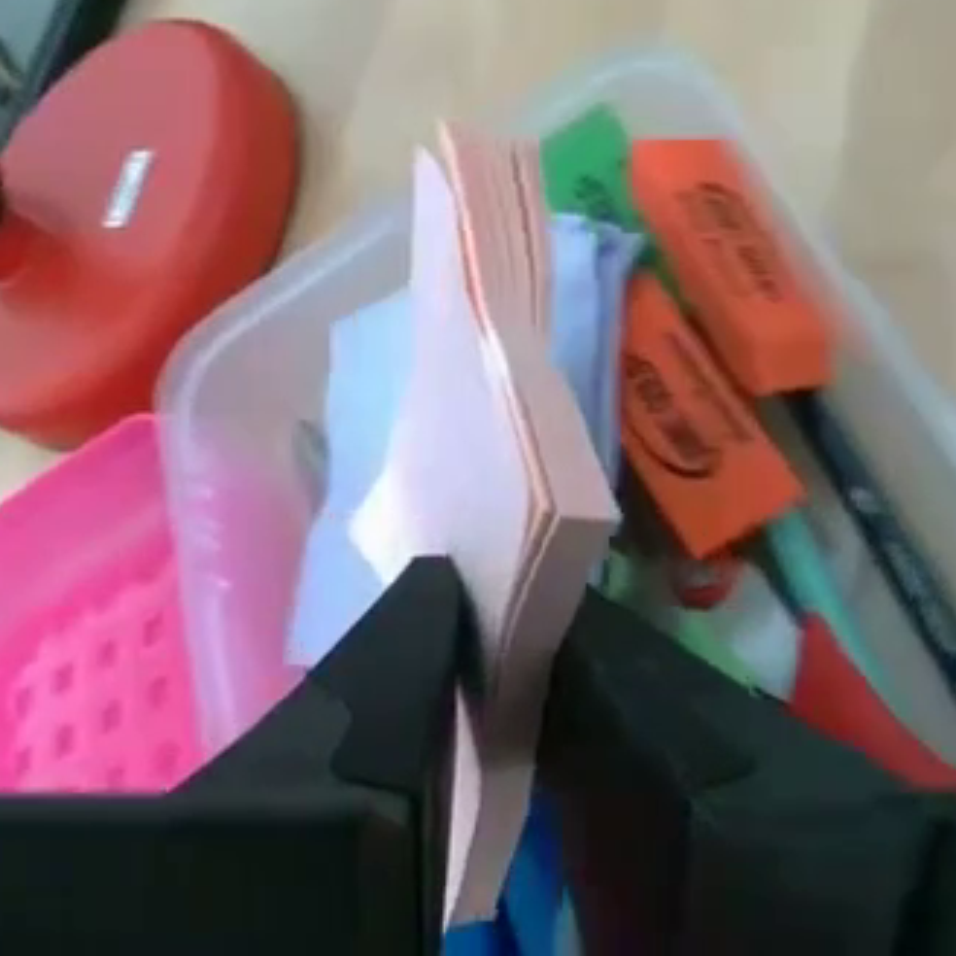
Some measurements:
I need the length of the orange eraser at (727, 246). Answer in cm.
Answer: 4.7 centimetres
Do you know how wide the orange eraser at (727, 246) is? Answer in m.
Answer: 0.020 metres
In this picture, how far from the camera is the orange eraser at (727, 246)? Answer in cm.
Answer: 15.6 centimetres
